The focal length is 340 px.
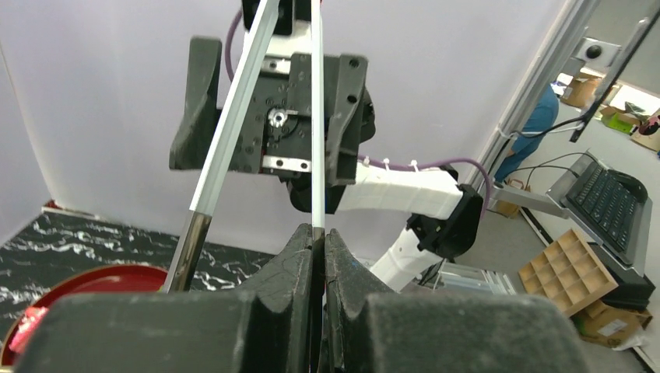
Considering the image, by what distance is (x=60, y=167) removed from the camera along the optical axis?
81.1cm

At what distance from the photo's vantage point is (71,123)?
0.737 m

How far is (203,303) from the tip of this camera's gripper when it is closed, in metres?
0.117

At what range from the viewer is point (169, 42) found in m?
0.634

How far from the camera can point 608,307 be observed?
1.836 m

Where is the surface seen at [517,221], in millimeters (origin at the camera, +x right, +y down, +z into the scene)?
(1675, 272, 2896)

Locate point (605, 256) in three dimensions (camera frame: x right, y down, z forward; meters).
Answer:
(1.594, 0.381, 1.883)

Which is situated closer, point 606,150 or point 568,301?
point 568,301

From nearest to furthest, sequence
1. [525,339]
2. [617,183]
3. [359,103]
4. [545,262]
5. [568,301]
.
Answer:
[525,339], [359,103], [617,183], [568,301], [545,262]

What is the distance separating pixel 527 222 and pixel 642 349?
3.813ft

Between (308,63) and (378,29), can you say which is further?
(378,29)

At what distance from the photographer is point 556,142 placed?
2252 mm

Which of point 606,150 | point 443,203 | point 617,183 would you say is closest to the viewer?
point 443,203

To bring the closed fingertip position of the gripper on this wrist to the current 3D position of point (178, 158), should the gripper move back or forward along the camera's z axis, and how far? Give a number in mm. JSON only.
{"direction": "forward", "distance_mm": 45}

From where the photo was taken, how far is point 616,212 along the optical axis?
2.134 ft

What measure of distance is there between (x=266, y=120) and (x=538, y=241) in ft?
10.025

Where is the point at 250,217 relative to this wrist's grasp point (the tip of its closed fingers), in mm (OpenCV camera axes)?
(-186, 55, 713)

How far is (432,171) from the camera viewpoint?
19.18 inches

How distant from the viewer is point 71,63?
0.663 m

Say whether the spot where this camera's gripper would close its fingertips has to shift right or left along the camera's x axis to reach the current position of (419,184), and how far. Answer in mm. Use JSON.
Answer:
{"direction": "right", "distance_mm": 130}

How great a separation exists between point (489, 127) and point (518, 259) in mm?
2138

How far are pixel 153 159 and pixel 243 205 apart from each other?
9.09 inches

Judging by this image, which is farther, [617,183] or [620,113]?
[620,113]

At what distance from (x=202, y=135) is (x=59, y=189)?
2.831ft

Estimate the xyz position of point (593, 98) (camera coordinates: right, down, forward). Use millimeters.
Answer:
(438, -149, 540)

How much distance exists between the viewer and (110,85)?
0.684 m

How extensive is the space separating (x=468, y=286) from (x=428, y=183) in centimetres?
63.7
